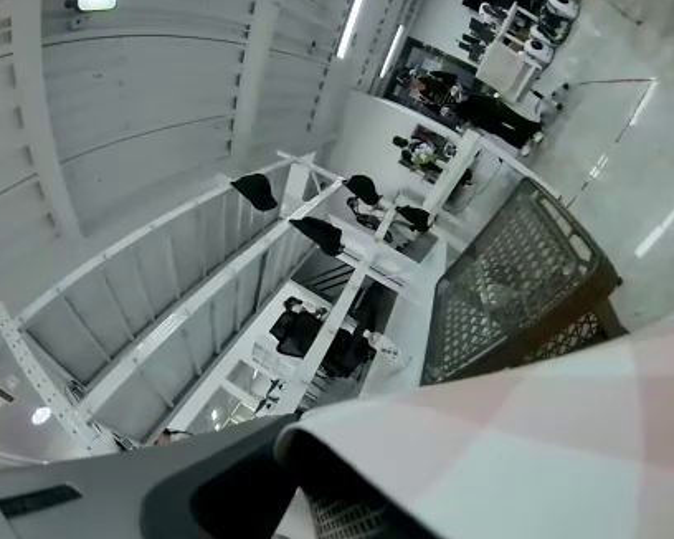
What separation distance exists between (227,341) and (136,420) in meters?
0.578

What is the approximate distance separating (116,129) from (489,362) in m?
2.135

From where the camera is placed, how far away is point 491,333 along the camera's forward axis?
22.16 inches

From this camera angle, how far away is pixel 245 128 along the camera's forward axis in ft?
6.875

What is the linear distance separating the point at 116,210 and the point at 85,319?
1.170 m

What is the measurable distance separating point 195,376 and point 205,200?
0.825m

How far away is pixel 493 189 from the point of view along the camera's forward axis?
10.635 feet

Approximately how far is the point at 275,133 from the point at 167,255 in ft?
7.260

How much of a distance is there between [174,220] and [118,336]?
1.941ft

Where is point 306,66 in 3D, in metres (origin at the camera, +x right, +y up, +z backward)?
(-0.280, 2.287, -2.434)

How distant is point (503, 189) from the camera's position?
129.15 inches

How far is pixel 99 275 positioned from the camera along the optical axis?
664 millimetres

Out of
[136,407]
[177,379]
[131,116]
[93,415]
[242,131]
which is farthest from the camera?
[242,131]

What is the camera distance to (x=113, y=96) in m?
0.991

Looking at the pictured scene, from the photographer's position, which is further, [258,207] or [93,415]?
[258,207]

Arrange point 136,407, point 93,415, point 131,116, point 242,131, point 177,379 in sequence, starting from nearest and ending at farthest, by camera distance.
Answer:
point 93,415, point 136,407, point 177,379, point 131,116, point 242,131

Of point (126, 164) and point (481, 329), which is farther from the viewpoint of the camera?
point (126, 164)

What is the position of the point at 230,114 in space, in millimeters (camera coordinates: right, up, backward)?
(-914, 1419, -1968)

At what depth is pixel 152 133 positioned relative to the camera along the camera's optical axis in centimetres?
138.9

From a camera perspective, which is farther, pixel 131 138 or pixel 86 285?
pixel 131 138

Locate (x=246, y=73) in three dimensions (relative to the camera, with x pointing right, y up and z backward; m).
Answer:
(-0.709, 1.693, -1.783)

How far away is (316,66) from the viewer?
8.475ft

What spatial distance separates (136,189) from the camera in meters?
1.487
